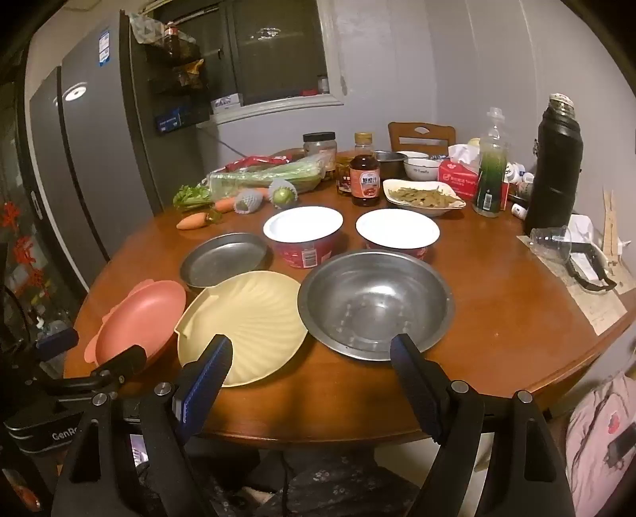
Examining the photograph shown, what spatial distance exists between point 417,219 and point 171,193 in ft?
3.812

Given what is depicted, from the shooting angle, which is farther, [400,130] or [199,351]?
[400,130]

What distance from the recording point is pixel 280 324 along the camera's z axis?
9.79 inches

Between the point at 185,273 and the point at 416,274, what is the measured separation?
0.318 metres

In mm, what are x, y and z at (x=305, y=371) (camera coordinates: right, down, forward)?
(-8, 90, 210)

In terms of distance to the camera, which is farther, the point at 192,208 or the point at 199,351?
the point at 192,208

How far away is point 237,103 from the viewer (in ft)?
3.858

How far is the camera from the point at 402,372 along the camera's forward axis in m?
0.096

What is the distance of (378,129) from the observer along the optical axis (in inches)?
51.79

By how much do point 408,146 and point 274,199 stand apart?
3.447 feet

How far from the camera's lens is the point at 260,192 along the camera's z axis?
0.527 m

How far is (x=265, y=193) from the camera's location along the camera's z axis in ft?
1.747

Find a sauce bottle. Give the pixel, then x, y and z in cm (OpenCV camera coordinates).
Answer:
(365, 175), at (9.9, -18.6, 44.1)

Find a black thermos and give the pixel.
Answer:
(557, 163)

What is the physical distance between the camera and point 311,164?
1.766ft

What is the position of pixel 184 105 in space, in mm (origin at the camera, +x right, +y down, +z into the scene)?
(-759, -976, 1049)

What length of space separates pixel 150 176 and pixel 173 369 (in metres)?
0.996

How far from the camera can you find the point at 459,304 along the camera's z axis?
0.816 feet

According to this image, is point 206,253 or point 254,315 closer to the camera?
point 254,315
